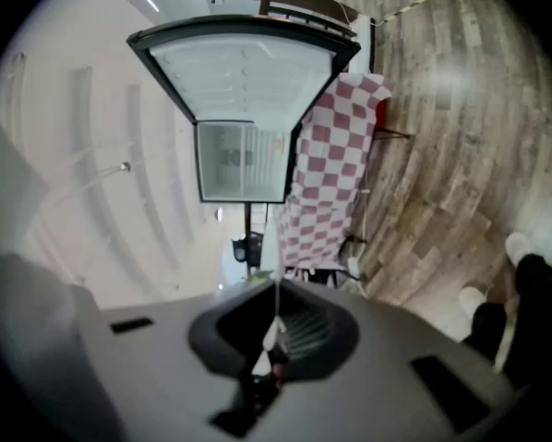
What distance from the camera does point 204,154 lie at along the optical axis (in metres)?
0.581

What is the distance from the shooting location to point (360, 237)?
1.125 metres

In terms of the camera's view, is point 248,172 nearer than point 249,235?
Yes

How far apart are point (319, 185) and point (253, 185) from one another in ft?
1.422

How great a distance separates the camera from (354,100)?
1.370 feet

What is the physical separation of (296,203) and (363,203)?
788mm

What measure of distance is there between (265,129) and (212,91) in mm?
227

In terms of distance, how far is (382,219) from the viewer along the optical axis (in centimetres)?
89.2

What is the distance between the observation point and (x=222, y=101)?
0.337m

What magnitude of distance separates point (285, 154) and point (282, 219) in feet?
1.370

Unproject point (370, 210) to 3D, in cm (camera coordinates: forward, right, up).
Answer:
(100.8, 77.3, 7.5)

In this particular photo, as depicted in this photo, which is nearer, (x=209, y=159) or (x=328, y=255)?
(x=209, y=159)

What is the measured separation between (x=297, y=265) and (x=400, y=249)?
716 millimetres

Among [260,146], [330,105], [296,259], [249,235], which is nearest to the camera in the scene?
[330,105]

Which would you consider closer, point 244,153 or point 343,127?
point 343,127

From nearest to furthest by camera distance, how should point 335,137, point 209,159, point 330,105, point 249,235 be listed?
point 330,105, point 335,137, point 209,159, point 249,235

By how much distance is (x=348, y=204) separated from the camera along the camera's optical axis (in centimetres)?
68.1

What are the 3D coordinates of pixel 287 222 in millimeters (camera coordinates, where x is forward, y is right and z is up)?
(799, 67, -11)

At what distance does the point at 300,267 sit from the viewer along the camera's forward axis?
932mm

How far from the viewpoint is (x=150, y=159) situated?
2.673 metres

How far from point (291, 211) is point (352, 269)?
949mm

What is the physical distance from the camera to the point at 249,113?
16.74 inches

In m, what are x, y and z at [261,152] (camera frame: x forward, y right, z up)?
(0.769, -0.085, 0.406)
